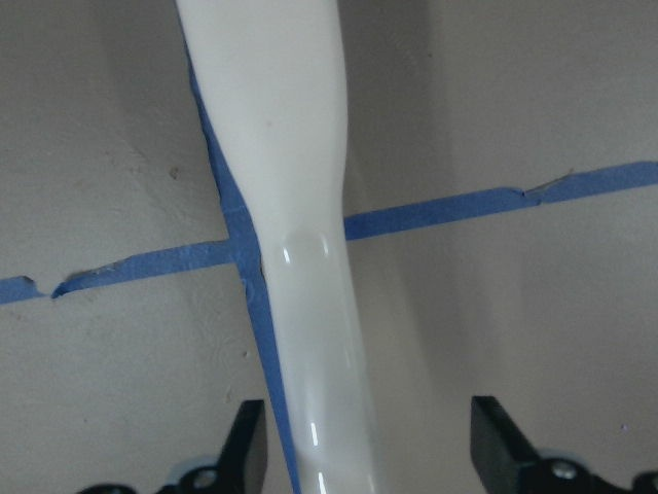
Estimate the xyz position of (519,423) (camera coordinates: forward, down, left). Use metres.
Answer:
(0.214, 0.078, -0.085)

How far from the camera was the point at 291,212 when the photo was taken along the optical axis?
12.6 cm

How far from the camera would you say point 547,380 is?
0.682ft

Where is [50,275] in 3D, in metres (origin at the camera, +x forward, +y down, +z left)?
(0.186, 0.010, 0.109)

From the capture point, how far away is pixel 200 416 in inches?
8.17

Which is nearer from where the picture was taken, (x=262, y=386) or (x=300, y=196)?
(x=300, y=196)

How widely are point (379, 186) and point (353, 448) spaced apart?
0.304 ft

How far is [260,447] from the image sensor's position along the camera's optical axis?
14.2 cm

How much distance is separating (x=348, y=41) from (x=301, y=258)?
8.4cm

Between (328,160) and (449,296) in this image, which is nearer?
(328,160)

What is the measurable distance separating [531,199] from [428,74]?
62 mm

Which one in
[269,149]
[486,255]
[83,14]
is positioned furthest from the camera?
[486,255]

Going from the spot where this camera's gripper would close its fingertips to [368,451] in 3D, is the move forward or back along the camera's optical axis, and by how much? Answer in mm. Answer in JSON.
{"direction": "back", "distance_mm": 25}

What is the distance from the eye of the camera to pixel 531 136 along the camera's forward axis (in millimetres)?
176

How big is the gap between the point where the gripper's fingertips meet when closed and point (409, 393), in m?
0.052

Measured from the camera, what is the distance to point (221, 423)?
0.209 m

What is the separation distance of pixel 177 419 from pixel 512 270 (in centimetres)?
15.5

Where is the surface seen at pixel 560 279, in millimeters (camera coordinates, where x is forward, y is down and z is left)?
(194, 12, -94)

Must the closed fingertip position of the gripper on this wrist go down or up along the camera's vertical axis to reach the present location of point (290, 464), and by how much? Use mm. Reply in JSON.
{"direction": "down", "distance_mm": 41}

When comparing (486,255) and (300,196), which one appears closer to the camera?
(300,196)

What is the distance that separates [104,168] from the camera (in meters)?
0.174

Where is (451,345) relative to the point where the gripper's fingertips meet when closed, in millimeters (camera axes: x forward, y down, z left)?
(41, -17, -39)

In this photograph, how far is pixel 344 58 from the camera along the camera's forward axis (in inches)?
6.53

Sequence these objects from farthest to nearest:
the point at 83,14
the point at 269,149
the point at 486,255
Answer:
the point at 486,255
the point at 83,14
the point at 269,149

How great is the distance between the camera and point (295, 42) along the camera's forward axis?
0.115m

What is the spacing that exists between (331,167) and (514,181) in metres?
0.090
